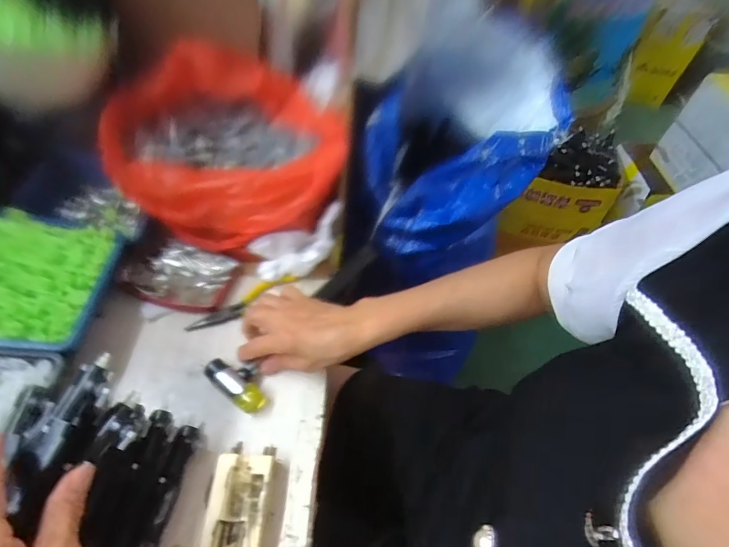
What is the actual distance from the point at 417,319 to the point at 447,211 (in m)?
0.203

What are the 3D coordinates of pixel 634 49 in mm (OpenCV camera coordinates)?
(1097, -910, 1697)

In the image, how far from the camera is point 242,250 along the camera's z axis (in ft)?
1.609

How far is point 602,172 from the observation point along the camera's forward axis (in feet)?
3.546

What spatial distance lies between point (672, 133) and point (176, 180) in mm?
1114

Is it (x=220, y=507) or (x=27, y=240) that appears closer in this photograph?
(x=220, y=507)

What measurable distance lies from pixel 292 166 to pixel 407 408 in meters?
0.347

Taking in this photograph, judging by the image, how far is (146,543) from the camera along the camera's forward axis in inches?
12.83

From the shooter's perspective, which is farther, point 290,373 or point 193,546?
point 290,373

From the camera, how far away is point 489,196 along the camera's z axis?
0.535m

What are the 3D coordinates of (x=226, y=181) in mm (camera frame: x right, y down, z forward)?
(-147, -97, 442)

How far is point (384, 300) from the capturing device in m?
0.411

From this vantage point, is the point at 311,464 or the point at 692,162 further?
the point at 692,162

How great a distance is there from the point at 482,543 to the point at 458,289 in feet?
0.703

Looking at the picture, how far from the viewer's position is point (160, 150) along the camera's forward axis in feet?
1.613

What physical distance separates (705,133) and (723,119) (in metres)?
0.038

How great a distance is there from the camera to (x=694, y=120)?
3.104 ft

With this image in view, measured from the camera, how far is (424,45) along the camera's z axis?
667mm

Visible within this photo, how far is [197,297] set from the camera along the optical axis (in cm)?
47.4

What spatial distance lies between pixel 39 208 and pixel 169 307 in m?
0.198

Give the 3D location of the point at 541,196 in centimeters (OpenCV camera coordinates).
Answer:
(45.9, -19.9, 108.5)

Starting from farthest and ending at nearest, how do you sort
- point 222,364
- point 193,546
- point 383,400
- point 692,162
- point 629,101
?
point 629,101
point 692,162
point 383,400
point 222,364
point 193,546

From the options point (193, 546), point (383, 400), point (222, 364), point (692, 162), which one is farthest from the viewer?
point (692, 162)
